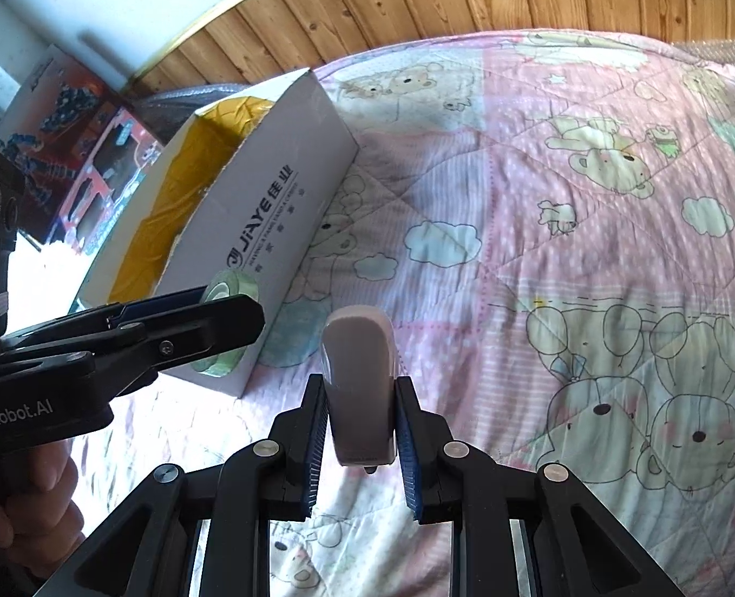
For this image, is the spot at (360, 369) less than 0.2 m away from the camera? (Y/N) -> Y
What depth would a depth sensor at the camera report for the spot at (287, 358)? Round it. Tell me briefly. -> 0.28 m from the camera.
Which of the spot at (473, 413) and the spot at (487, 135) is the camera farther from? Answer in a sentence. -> It would be the spot at (487, 135).
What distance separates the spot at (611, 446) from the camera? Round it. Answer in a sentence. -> It's about 0.15 m away.
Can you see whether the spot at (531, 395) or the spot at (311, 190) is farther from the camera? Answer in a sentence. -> The spot at (311, 190) is the more distant one.
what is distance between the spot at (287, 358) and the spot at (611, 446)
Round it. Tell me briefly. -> About 0.26 m apart.
